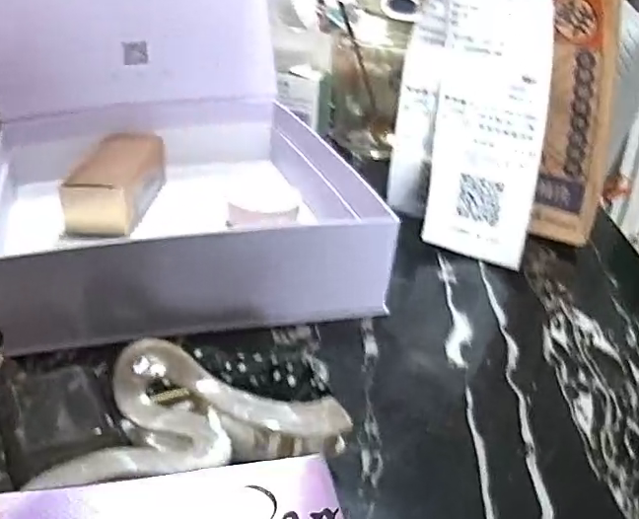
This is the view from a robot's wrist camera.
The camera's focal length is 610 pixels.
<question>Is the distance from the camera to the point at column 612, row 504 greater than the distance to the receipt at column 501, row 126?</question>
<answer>no</answer>
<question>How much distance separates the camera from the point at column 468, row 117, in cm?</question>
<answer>41.5 cm</answer>
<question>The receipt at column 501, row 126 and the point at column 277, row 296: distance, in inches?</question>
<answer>8.4 in</answer>
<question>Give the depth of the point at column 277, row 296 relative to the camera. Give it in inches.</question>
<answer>12.4 in</answer>
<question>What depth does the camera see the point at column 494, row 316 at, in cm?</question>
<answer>36.1 cm</answer>
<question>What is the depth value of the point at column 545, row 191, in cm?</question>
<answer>44.8 cm</answer>
